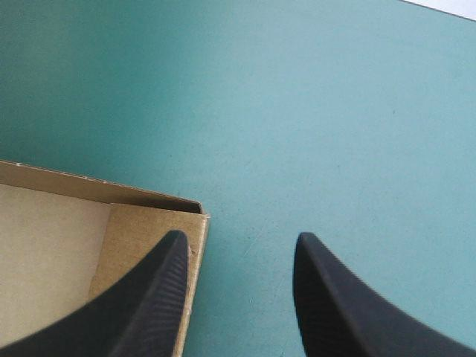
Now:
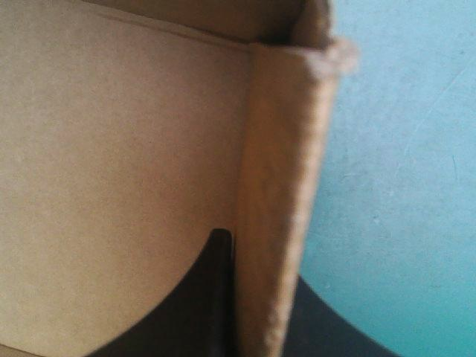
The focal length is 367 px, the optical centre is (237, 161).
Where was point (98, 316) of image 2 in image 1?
out of view
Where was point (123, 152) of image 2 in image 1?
[49, 299]
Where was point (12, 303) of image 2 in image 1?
out of view
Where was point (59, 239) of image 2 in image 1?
out of view
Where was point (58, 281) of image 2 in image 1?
out of view
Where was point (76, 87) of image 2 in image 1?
[27, 261]
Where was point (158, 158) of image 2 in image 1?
[70, 303]
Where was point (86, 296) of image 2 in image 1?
out of view
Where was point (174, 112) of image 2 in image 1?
[83, 275]
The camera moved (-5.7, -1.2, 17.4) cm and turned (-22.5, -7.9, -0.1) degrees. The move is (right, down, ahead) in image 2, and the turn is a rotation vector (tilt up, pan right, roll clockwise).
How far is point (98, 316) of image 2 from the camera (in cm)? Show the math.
Match in image 1: out of view, so can't triangulate
Estimated depth: about 20.0 cm
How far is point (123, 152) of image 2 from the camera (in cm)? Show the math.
Match in image 1: (49, 299)
Lens distortion: small
With the camera's turn undone = (49, 299) rotated by (22.5, 7.9, 0.1) degrees = (118, 145)
Disparity in y = 145 - 152 = -7 px, too small to triangulate
Estimated depth: about 18.5 cm
